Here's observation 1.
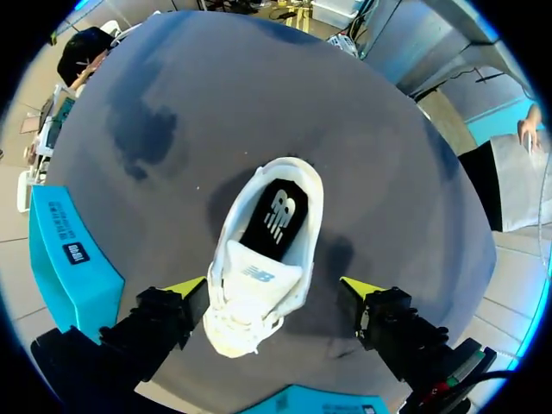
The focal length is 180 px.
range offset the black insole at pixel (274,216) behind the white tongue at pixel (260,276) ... 69 mm
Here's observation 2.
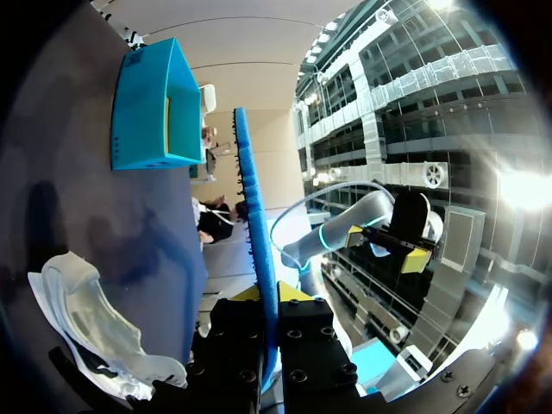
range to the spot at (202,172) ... 2063 mm
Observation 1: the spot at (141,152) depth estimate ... 251 mm
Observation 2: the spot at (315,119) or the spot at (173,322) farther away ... The spot at (315,119)
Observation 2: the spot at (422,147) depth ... 2873 mm
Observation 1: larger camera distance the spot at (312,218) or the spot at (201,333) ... The spot at (201,333)
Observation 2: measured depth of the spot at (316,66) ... 4816 mm
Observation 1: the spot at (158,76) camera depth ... 249 mm
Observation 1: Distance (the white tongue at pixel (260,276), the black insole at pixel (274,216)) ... 85 mm
